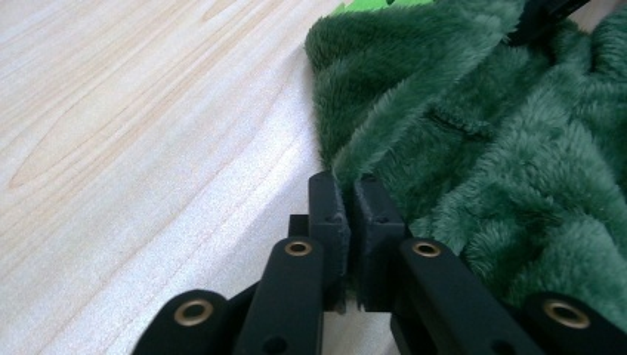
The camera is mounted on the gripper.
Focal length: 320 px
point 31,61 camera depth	0.13 meters
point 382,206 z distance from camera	0.08 meters
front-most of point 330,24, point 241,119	point 330,24
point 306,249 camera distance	0.07 meters
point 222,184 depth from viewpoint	0.12 meters
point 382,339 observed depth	0.10 meters
